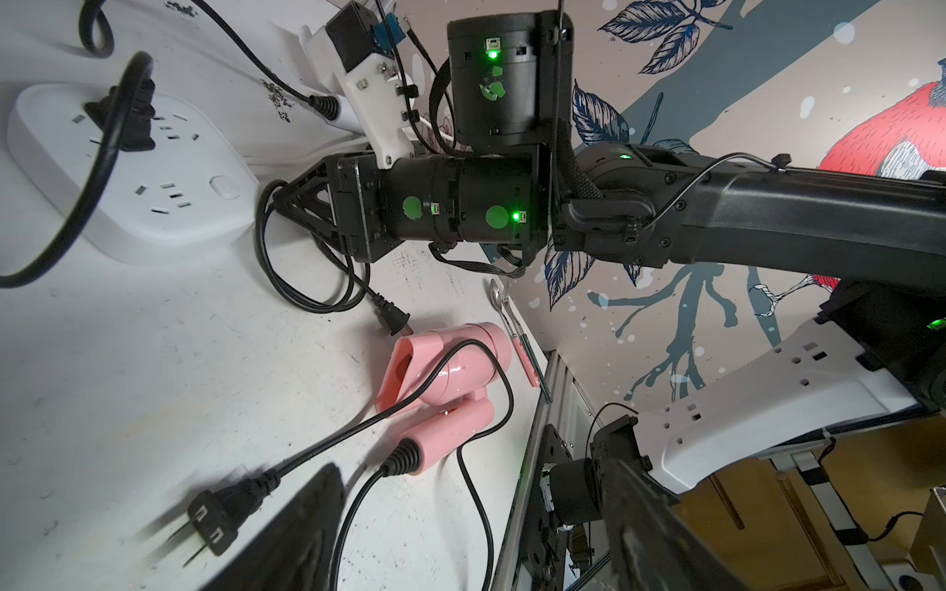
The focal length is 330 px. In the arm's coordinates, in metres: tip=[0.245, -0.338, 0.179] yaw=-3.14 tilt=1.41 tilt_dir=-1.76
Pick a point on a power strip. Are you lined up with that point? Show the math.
Power strip: pixel (175, 206)
Spot straight below the gripper: (213, 568)
Error right in the picture: about -0.116 m
Error up in the picture: about 0.139 m
Picture right, in the arm's axes = (cos(yaw), sin(yaw)) = (cos(-3.14), sin(-3.14)) = (-1.000, -0.002)
Picture up, in the arm's axes = (-sin(yaw), cos(yaw)) = (0.002, -1.000)
Move = error right * picture right + error up * picture up = -0.116 * (-1.000, -0.002) + 0.139 * (0.002, -1.000) = (0.116, -0.139) m
Target = tip + move = (0.245, -0.338) + (0.116, -0.139) = (0.361, -0.477) m
Length of the move = sqrt(0.116^2 + (-0.139)^2) = 0.181 m
Lined up (within 0.02 m)? 0.181 >= 0.02, so no
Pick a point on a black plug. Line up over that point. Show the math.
Black plug: pixel (218, 511)
Spot straight below the gripper: (213, 568)
Error right in the picture: about -0.016 m
Error up in the picture: about 0.016 m
Picture right, in the arm's axes = (cos(yaw), sin(yaw)) = (cos(-3.14), sin(-3.14)) = (-1.000, -0.002)
Picture up, in the arm's axes = (-sin(yaw), cos(yaw)) = (0.002, -1.000)
Move = error right * picture right + error up * picture up = -0.016 * (-1.000, -0.002) + 0.016 * (0.002, -1.000) = (0.016, -0.016) m
Target = tip + move = (0.245, -0.338) + (0.016, -0.016) = (0.261, -0.354) m
Length of the move = sqrt(0.016^2 + (-0.016)^2) = 0.023 m
Lined up already (within 0.02 m)? 0.023 >= 0.02, so no
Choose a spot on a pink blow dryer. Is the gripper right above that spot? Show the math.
Pink blow dryer: pixel (458, 386)
Spot straight below the gripper: (213, 568)
Error right in the picture: about 0.119 m
Error up in the picture: about 0.136 m
Picture right, in the arm's axes = (cos(yaw), sin(yaw)) = (cos(-3.14), sin(-3.14)) = (-1.000, -0.002)
Picture up, in the arm's axes = (-sin(yaw), cos(yaw)) = (0.002, -1.000)
Move = error right * picture right + error up * picture up = 0.119 * (-1.000, -0.002) + 0.136 * (0.002, -1.000) = (-0.119, -0.136) m
Target = tip + move = (0.245, -0.338) + (-0.119, -0.136) = (0.126, -0.474) m
Length of the move = sqrt((-0.119)^2 + (-0.136)^2) = 0.181 m
Lined up (within 0.02 m)? 0.181 >= 0.02, so no
